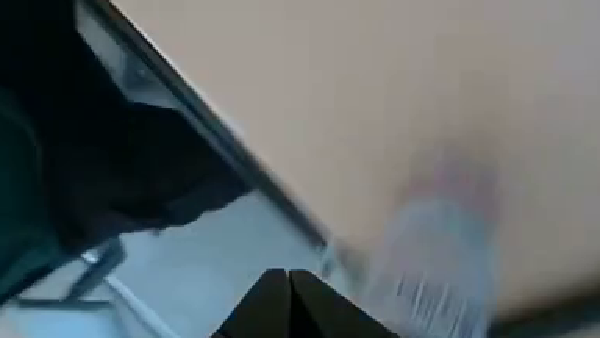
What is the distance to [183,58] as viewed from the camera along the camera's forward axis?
0.342 metres

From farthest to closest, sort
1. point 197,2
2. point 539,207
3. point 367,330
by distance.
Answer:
point 197,2, point 539,207, point 367,330

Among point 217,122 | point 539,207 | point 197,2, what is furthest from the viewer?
point 217,122

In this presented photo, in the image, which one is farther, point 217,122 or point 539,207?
point 217,122

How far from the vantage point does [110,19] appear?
0.354 meters

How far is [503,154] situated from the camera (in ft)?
0.930

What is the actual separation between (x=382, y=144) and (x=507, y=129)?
0.067m

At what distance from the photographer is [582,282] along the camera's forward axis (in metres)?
0.295

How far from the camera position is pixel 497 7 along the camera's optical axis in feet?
0.843

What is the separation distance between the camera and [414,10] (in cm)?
27.2

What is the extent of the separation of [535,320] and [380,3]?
8.11 inches

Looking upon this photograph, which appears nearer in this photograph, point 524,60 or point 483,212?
point 524,60

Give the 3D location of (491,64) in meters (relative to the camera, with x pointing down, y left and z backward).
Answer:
(-0.051, -0.094, -0.268)

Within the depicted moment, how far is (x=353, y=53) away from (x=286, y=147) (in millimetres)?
77

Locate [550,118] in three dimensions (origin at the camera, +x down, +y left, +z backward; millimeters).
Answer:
(-24, -123, -268)

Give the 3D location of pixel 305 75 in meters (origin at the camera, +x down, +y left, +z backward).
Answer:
(-0.055, -0.002, -0.311)

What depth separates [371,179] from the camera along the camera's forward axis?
0.322 metres

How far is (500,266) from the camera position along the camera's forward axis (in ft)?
1.021

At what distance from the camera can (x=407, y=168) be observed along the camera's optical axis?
309mm

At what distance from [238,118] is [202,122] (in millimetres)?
31

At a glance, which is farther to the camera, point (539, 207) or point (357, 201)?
point (357, 201)

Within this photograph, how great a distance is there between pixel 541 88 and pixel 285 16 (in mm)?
140

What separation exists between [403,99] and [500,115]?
0.164ft
